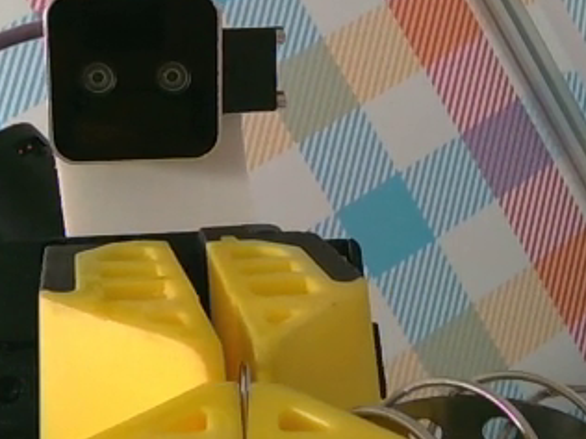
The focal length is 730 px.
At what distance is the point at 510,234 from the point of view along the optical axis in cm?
87.4

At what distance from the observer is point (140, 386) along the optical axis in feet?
0.338

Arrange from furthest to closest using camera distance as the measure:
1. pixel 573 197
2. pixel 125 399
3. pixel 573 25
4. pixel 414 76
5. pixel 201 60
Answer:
pixel 573 197
pixel 414 76
pixel 573 25
pixel 201 60
pixel 125 399

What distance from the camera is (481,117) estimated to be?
85.7 centimetres

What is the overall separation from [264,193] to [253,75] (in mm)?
613

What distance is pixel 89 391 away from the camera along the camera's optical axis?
10.8cm

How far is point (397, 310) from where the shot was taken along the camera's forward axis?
843mm

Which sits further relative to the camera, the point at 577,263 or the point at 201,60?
the point at 577,263

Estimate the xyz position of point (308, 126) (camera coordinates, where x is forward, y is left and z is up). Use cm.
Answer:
(80.7, -1.7, 10.3)

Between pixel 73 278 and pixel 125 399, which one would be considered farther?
pixel 73 278

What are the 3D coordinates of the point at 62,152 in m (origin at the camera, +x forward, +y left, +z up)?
(0.169, 0.055, 0.016)

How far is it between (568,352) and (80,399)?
0.876 m

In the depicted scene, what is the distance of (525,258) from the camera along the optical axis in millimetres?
880

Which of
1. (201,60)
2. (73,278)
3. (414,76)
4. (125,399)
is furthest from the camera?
(414,76)

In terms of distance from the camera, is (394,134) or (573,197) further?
(573,197)

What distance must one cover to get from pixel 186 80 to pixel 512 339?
780 mm

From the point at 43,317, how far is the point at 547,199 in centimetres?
84.1

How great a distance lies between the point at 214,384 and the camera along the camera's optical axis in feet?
0.297

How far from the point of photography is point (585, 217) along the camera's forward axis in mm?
897

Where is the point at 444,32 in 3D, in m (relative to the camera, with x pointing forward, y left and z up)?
(0.841, -0.174, 0.217)

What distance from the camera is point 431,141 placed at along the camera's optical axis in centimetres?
84.4

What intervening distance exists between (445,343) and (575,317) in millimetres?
167

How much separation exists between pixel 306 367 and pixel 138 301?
0.094 feet
